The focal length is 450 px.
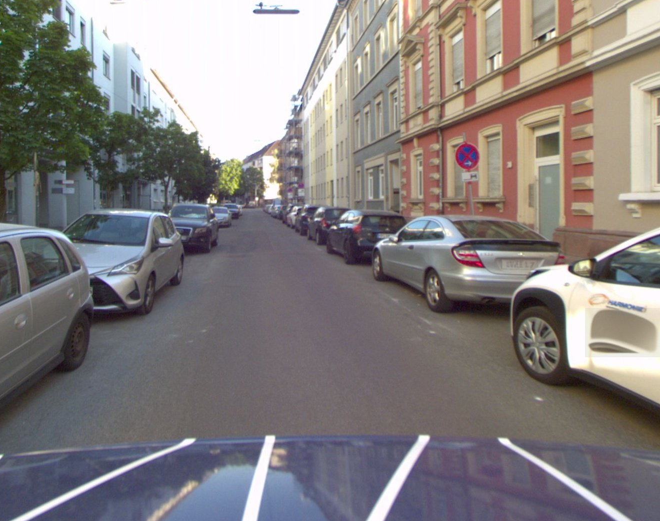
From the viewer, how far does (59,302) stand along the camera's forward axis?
13.0ft

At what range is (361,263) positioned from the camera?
44.1ft

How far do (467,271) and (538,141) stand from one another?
7079mm

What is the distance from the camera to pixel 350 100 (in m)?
30.3

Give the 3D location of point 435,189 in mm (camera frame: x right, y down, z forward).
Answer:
(3744, -2649, 17058)

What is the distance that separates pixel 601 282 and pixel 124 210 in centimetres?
3378

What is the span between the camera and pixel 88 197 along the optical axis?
26474mm

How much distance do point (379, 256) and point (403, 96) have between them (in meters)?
12.8

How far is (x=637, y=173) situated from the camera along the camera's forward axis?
875 centimetres

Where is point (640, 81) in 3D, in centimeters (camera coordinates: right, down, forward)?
(538, -319, 847)

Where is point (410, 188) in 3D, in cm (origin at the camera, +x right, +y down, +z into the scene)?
(327, -310, 1971)

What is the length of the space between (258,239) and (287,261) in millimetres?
8115

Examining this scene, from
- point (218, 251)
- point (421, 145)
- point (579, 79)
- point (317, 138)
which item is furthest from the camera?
point (317, 138)

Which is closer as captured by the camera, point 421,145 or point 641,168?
point 641,168

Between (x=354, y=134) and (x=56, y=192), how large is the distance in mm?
18683

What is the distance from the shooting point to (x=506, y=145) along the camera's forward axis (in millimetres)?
12684

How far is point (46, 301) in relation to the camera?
146 inches

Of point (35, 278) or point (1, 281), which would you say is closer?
point (1, 281)

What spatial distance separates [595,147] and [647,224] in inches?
74.6

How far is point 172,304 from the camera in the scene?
7.76m

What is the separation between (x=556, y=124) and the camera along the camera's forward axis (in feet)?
35.3

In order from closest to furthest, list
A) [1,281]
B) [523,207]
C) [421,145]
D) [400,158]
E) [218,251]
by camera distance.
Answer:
[1,281], [523,207], [218,251], [421,145], [400,158]

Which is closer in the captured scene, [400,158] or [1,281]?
[1,281]
